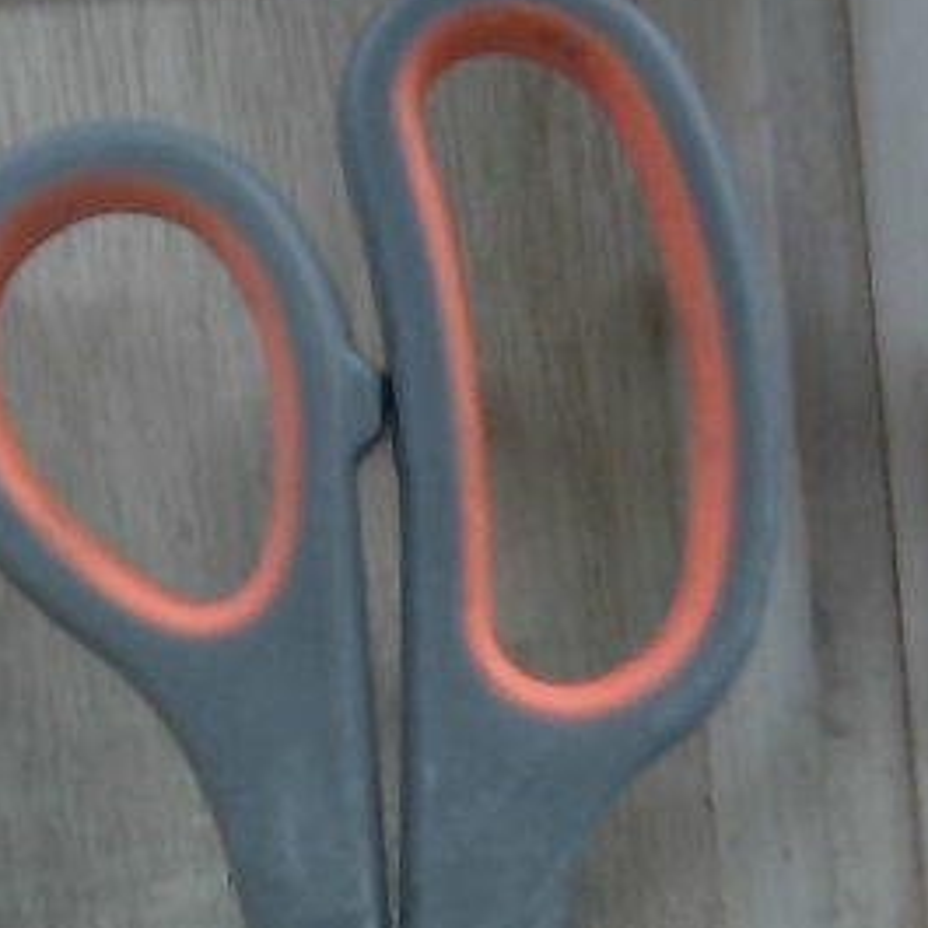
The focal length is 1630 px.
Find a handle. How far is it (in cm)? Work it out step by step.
Location: (520, 758)
Edges: (406, 550), (773, 522)
Size in the image = √((773 − 406)² + (550 − 522)²) = 368 px
True size ≈ 3.2 cm
Distance = focal length × true size ÷ size in the image = 1630 × 3.2 ÷ 368 = 14.2 cm
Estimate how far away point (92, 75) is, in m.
0.20
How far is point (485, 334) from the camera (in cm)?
20.1
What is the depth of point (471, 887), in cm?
14.0
